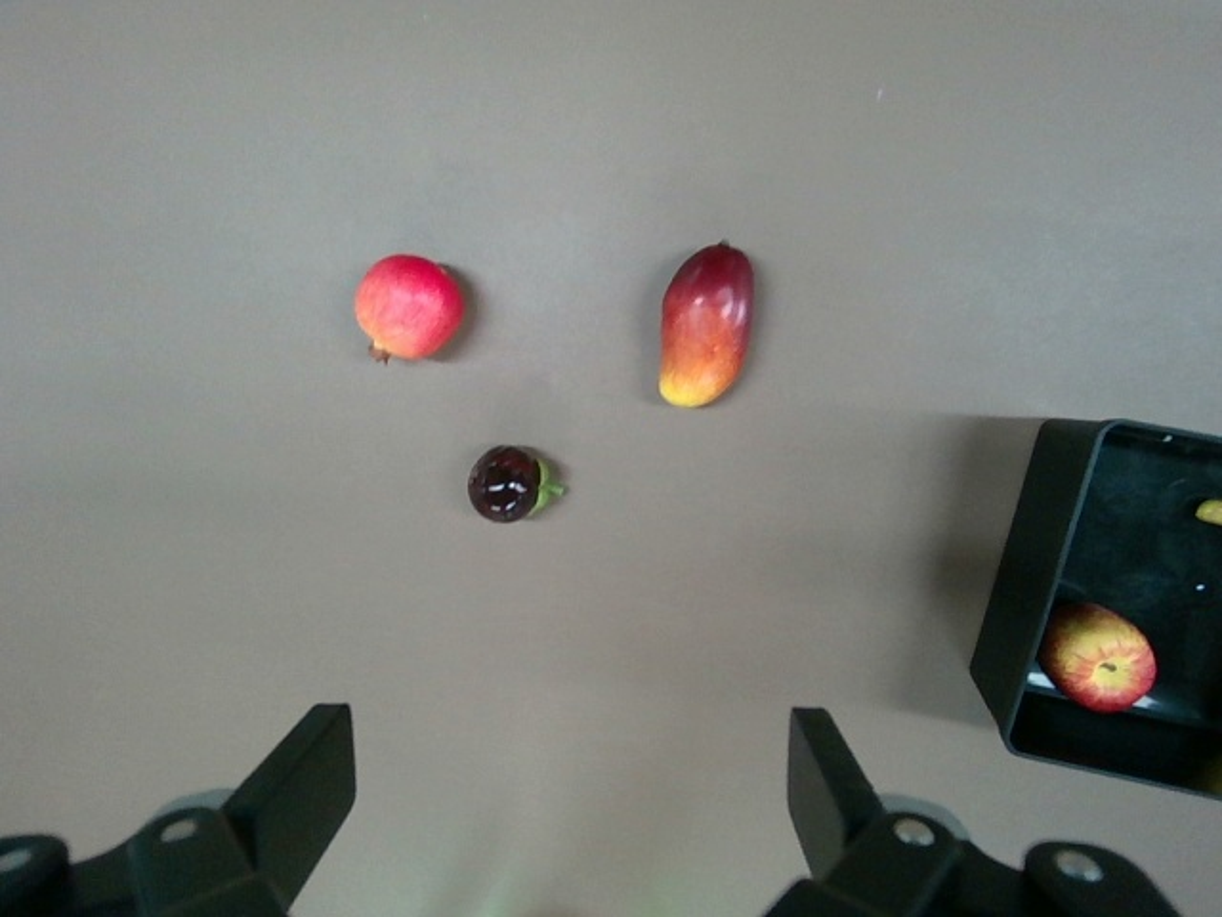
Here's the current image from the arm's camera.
To crop away whatever lies beyond the apple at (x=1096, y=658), on the side opposite the pinkish-red round fruit at (x=409, y=304), which edge of the image would you trim, right or left? right
To keep the apple from colliding with the pinkish-red round fruit at (x=409, y=304), which sideways direction in the image should it not be moved, right or left? left
